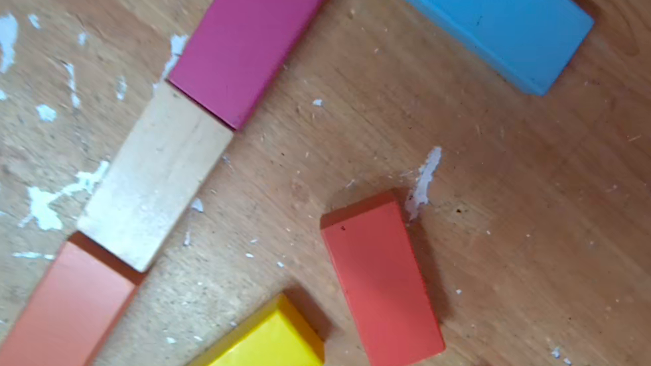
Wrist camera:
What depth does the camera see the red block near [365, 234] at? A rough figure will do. 16 cm
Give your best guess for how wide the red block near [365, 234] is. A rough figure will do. 3 cm
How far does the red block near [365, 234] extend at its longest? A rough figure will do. 6 cm
